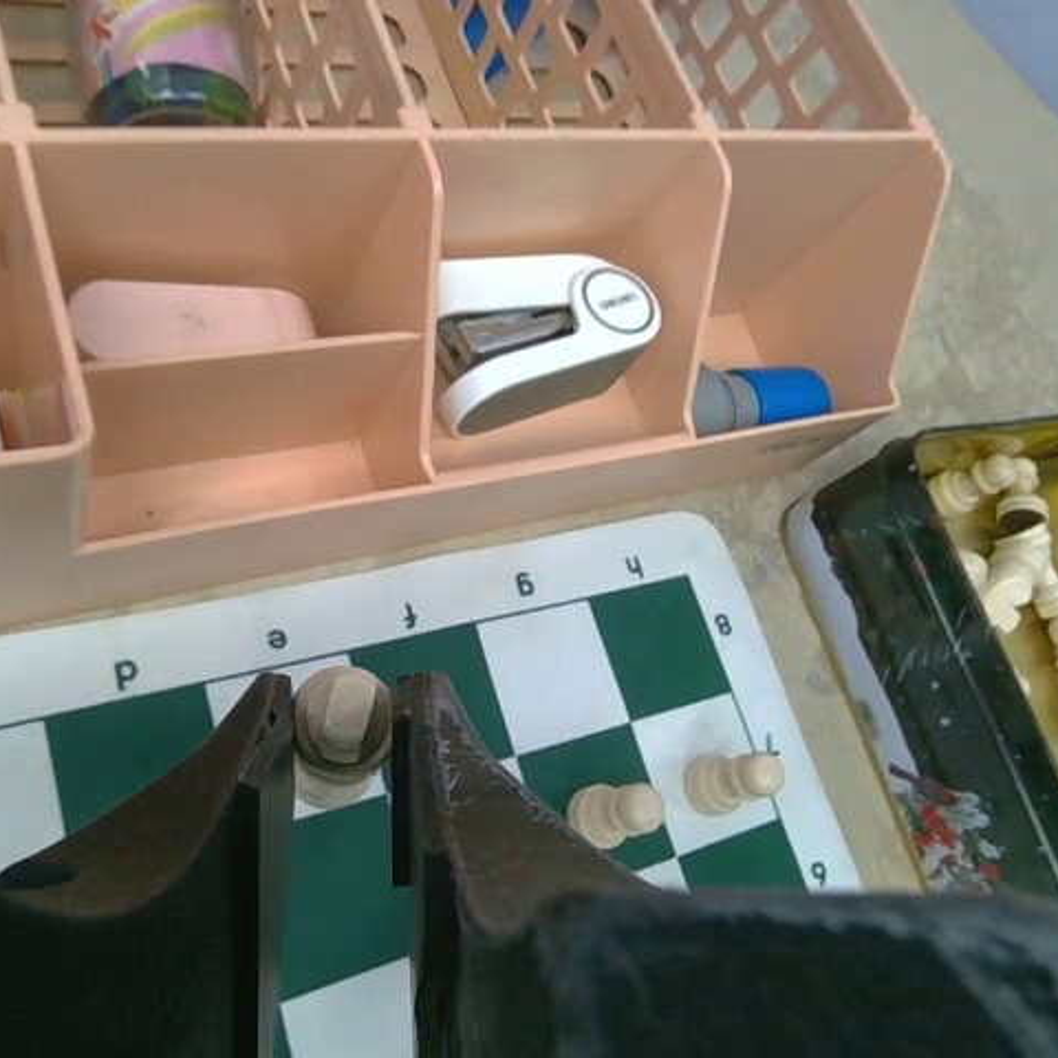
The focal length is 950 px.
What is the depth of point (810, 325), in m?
0.31
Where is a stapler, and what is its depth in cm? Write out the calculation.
Position in the image: (549, 318)
Edge pixels: (545, 256), (551, 408)
Size in pixels = sqrt((551 - 545)^2 + (408 - 256)^2) = 152 px
Real size ≈ 3.9 cm
Distance = focal length * real size / size in pixels = 950 * 3.9 / 152 = 24.4 cm
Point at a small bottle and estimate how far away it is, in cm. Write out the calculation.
Position in the image: (159, 49)
Edge pixels: (76, 62), (254, 62)
Size in pixels = 254 - 76 = 178 px
Real size ≈ 4.6 cm
Distance = focal length * real size / size in pixels = 950 * 4.6 / 178 = 24.6 cm
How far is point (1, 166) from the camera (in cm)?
16.7
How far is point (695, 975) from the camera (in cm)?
3.1
